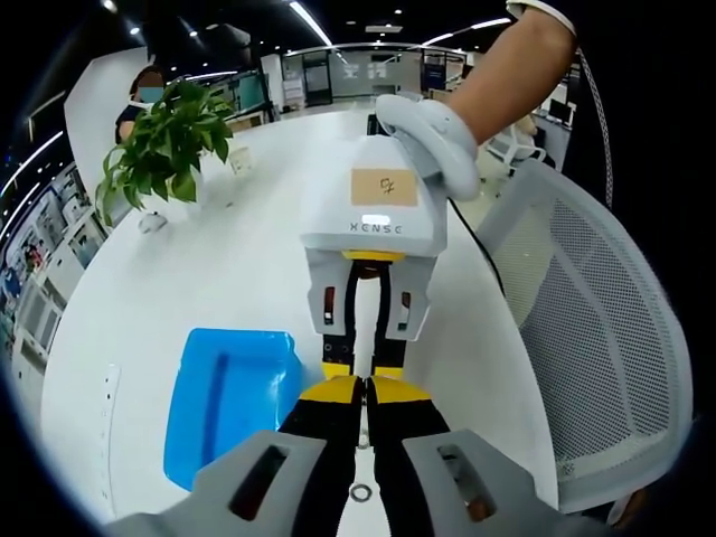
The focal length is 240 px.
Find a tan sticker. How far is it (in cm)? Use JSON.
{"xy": [374, 187], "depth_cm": 8.6}
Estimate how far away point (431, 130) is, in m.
0.08
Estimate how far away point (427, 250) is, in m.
0.09
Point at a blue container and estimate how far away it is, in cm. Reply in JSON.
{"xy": [237, 386], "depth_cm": 20.3}
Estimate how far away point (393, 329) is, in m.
0.16
